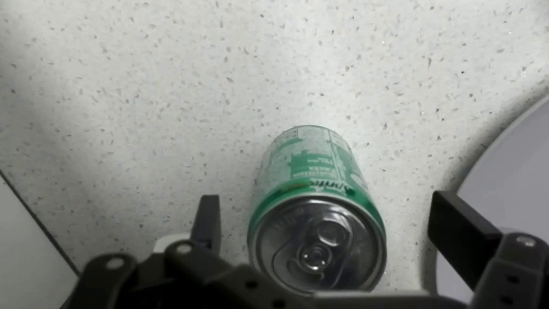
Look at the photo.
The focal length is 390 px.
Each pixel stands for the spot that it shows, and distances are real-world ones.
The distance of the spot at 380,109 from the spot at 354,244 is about 11.1 cm.
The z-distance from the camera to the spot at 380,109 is 23.9 cm.
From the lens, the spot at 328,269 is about 15.6 cm away.
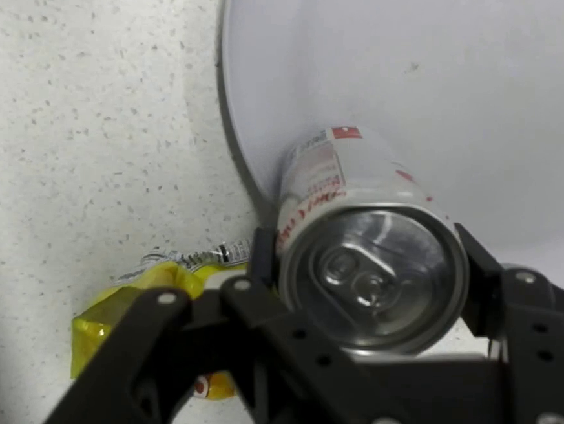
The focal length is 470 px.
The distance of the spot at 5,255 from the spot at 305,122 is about 19.7 cm.
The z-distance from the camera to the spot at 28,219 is 27.0 cm.
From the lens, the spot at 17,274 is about 28.4 cm away.
